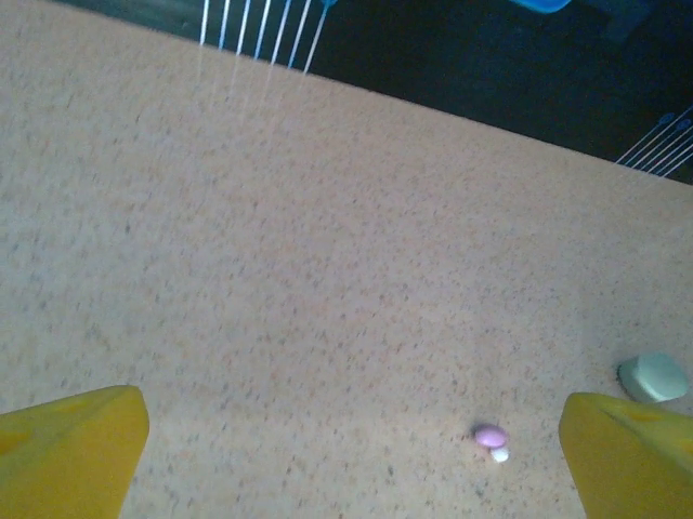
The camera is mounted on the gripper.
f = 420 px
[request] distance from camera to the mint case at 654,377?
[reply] 362 mm
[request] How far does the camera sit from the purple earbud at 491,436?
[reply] 285 mm
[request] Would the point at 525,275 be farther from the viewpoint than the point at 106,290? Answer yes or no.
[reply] yes
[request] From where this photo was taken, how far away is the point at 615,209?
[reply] 562 mm
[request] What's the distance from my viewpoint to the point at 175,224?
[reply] 302 mm
